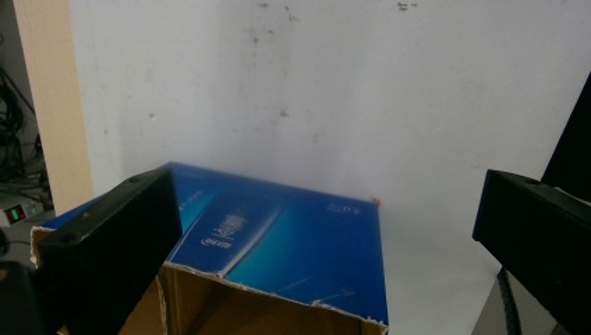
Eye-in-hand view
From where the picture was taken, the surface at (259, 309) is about 286 mm away.
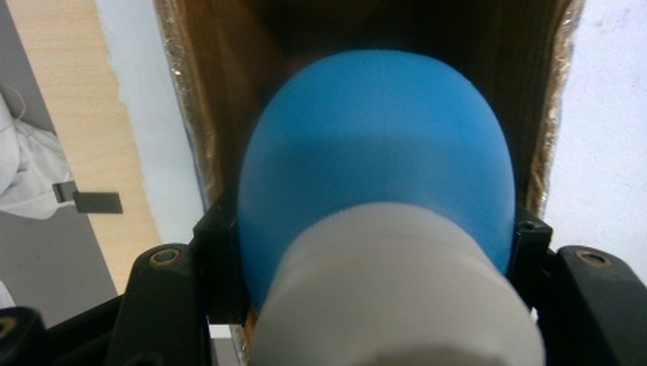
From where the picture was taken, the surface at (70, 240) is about 1094 mm away.
